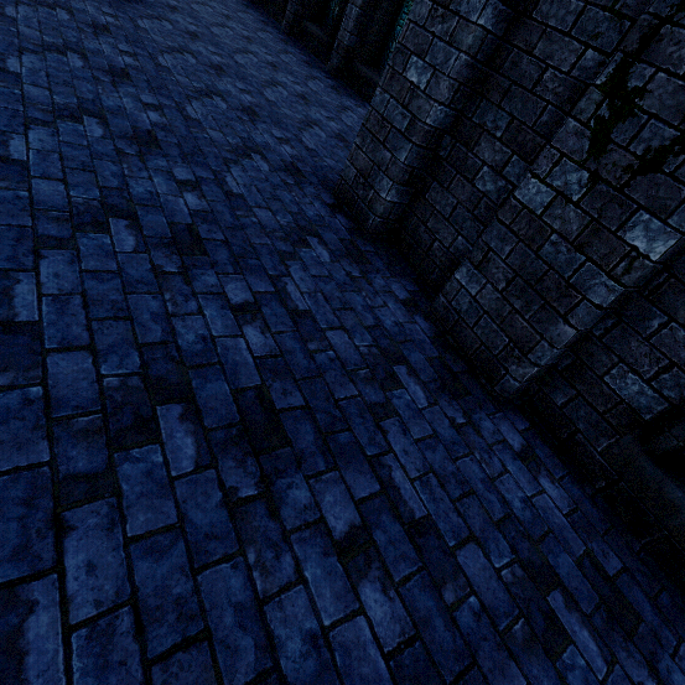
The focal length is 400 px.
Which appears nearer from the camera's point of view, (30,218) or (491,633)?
(491,633)

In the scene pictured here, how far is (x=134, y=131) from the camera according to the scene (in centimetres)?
354

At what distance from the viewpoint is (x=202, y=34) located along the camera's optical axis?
6.97 metres

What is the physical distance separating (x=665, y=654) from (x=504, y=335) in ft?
6.28

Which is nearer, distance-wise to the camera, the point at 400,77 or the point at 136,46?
the point at 400,77

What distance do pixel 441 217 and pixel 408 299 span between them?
33.1 inches

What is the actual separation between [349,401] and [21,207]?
2252 millimetres

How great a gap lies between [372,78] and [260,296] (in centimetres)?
797

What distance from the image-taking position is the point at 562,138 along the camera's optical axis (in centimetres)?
241

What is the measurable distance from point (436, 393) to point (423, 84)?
2.59 metres

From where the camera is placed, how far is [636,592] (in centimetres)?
226

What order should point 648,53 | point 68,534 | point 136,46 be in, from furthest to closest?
point 136,46
point 648,53
point 68,534

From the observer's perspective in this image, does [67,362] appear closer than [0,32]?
Yes

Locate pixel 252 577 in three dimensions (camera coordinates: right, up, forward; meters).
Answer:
(-0.34, -0.89, 1.56)

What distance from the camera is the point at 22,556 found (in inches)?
53.1

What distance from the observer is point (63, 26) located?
14.9 feet

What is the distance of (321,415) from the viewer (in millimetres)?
2217

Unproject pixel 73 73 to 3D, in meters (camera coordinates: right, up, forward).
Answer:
(-2.60, 2.61, 3.84)

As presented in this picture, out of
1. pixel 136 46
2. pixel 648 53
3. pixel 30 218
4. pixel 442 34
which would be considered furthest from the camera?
pixel 136 46

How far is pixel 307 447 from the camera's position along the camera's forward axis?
2.04 metres

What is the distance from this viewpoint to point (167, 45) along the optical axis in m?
5.69

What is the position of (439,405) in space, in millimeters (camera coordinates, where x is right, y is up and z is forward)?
(656, -423, 2672)

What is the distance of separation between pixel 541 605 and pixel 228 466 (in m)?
1.67
